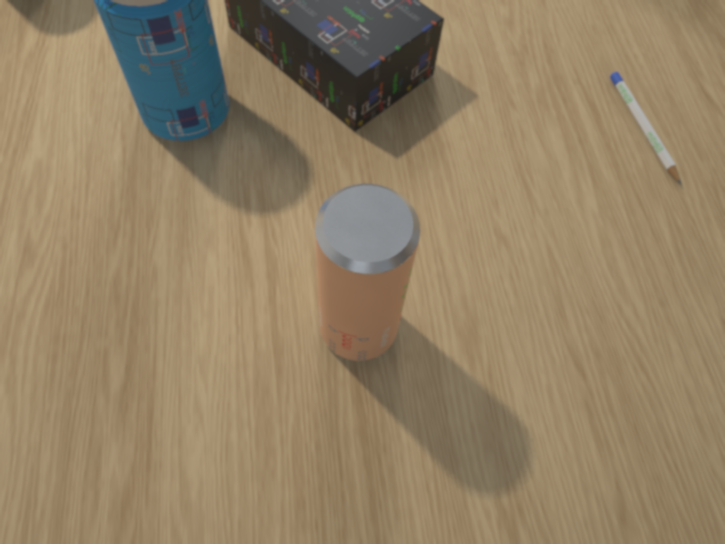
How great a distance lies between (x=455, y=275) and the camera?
44.7 cm

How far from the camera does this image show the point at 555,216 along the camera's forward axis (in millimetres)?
474

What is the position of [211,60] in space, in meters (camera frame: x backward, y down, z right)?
(-0.443, -0.152, -0.108)

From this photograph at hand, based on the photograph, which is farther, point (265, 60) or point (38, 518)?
point (265, 60)

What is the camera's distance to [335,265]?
30.1 centimetres

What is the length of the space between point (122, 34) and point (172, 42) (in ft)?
0.10

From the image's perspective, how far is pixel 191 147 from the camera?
49.0cm

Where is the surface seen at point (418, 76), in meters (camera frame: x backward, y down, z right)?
(-0.518, -0.164, 0.047)

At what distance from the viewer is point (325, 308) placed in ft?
1.18

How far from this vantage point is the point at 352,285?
311 mm

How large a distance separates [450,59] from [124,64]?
275mm

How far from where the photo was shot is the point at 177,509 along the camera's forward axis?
36.6 centimetres

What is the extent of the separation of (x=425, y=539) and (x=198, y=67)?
0.34 meters

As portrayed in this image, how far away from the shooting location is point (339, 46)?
464 mm

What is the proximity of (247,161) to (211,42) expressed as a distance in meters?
0.09

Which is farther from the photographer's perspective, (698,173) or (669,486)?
(698,173)

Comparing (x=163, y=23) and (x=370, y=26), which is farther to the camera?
(x=370, y=26)
